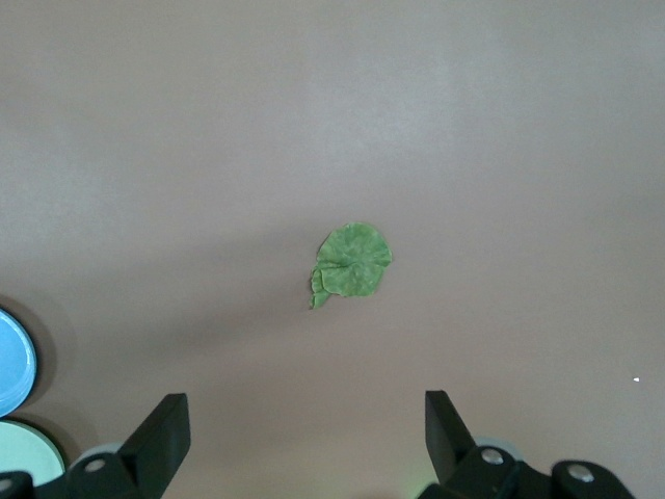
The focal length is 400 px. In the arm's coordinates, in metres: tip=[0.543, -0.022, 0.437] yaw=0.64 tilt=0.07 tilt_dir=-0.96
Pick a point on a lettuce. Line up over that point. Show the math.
Lettuce: pixel (352, 263)
Spot straight below the gripper: (325, 237)
Error right in the picture ≈ 0.040 m
Error up in the picture ≈ -0.038 m
Picture right, in the arm's axes = (cos(yaw), sin(yaw)) = (cos(0.64), sin(0.64)) = (0.802, 0.597)
Picture up, in the arm's axes = (-sin(yaw), cos(yaw)) = (-0.597, 0.802)
Move = error right × picture right + error up × picture up = 0.040 × (0.802, 0.597) + (-0.038) × (-0.597, 0.802) = (0.055, -0.007) m
Goal = tip + move = (0.543, -0.022) + (0.055, -0.007) = (0.598, -0.029) m
Distance to move = √(0.055² + (-0.007)²) = 0.055 m
Lined up before the move (within 0.02 m)? 0.055 ≥ 0.02, so no
